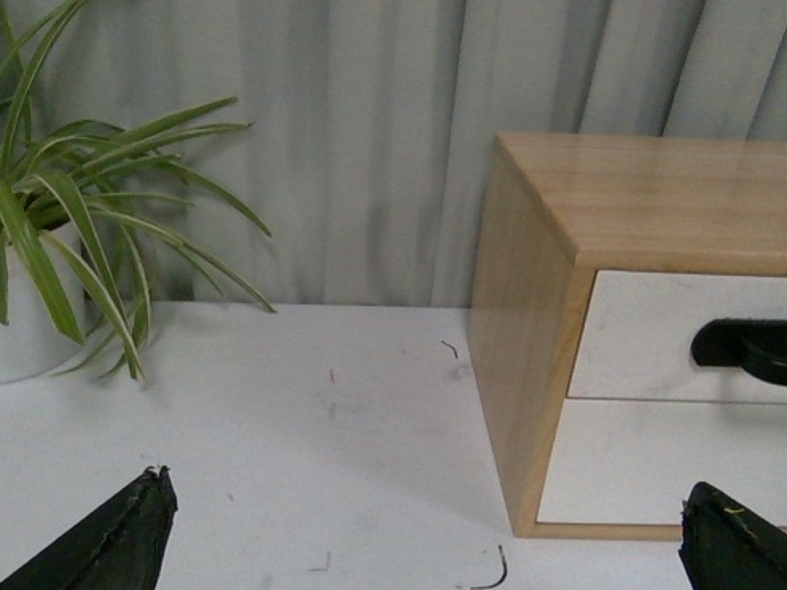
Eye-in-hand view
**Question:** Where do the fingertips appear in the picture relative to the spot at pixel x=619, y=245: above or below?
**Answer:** below

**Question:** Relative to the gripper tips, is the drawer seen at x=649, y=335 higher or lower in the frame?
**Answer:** higher

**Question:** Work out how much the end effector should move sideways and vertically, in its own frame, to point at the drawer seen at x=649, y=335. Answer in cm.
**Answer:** right: 14.5 centimetres and down: 9.6 centimetres

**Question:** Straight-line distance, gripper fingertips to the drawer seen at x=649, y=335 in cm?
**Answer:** ~27.8 centimetres

